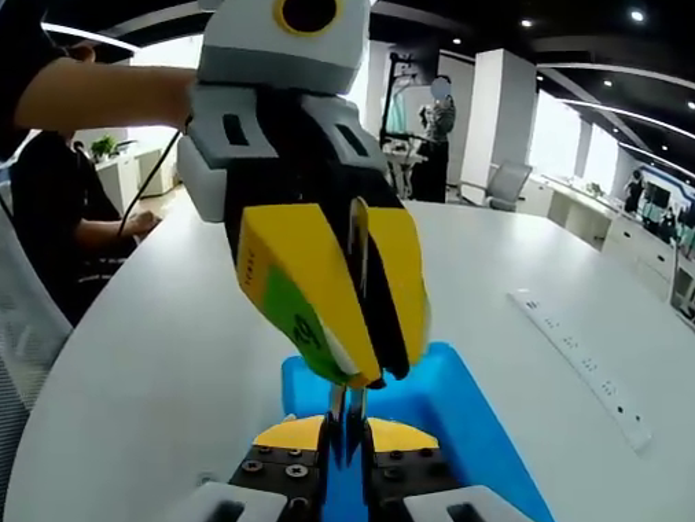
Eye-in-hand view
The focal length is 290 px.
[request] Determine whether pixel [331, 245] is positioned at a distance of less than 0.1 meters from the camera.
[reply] Yep
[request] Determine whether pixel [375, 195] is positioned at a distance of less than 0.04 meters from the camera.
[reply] Nope
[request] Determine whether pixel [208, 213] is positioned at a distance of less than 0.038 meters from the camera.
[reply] Nope
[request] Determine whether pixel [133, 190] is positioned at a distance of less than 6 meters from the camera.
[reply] Yep
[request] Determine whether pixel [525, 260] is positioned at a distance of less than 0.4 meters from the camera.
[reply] Nope
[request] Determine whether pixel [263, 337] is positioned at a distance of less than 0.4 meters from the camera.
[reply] Yep
